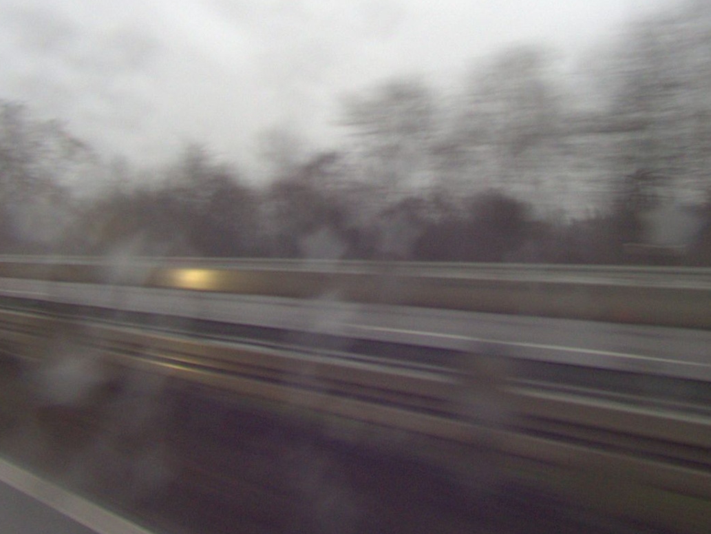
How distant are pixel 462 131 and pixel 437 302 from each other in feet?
70.4

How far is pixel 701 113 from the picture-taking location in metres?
21.1

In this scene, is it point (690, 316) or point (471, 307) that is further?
point (471, 307)

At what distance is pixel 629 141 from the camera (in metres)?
21.8

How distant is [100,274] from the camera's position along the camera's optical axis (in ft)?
110

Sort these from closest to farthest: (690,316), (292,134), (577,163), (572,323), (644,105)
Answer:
1. (690,316)
2. (572,323)
3. (644,105)
4. (577,163)
5. (292,134)

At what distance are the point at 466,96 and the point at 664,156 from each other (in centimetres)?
744

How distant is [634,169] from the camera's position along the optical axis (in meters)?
20.0

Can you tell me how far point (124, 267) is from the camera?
3927cm

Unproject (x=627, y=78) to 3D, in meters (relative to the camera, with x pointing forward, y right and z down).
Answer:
(21.41, 8.68, -5.81)

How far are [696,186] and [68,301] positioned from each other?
20429 mm

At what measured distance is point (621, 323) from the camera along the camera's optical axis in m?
3.05

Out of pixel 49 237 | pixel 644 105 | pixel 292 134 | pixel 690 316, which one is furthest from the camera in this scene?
pixel 49 237

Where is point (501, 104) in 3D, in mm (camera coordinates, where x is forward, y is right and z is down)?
(23422, 5080, -5462)

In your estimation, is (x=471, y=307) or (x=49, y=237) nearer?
(x=471, y=307)

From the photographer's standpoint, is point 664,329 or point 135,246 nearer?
point 664,329

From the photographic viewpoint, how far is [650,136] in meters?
19.9

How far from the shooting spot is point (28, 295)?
845 cm

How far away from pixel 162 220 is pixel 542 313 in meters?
34.0

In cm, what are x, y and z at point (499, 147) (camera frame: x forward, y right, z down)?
(2418, 514, -412)

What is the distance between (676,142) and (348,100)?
461 inches

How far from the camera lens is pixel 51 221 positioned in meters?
44.2

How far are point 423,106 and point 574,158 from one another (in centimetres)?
605
